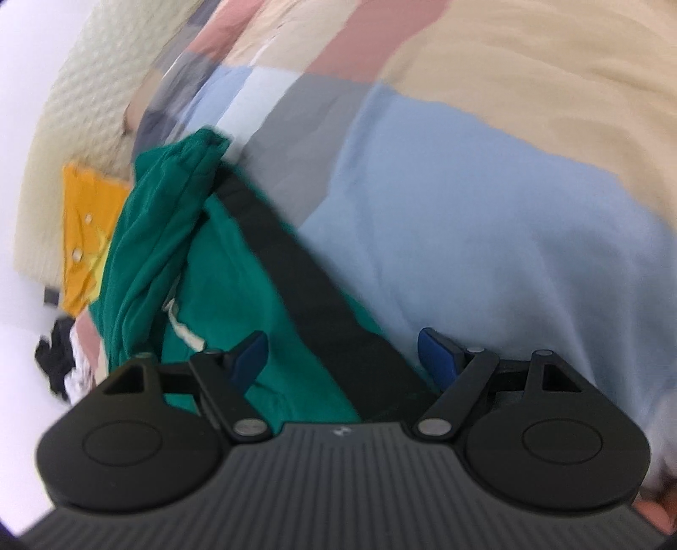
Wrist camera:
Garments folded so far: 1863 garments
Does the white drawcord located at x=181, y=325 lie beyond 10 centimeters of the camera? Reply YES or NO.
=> YES.
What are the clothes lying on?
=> They are lying on bedding with a large multicoloured check pattern.
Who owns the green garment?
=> Can't tell from the photo.
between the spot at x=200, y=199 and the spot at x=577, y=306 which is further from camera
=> spot at x=200, y=199
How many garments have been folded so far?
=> 1863 garments
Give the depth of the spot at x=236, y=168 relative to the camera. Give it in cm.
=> 33.7
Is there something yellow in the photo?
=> Yes, there is a yellow piece of fabric on the left.
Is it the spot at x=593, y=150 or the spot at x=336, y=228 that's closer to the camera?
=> spot at x=593, y=150
